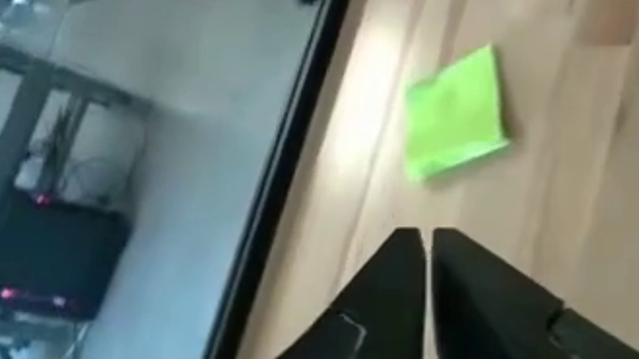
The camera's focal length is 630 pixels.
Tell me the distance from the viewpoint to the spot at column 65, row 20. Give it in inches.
193.4 inches.
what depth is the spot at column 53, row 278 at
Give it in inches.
118.1 inches.
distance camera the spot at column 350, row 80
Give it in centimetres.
52.0 centimetres.
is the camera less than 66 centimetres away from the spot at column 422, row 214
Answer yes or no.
Yes.
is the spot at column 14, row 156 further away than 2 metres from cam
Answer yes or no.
Yes.
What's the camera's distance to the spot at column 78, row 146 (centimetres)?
326.3 centimetres.
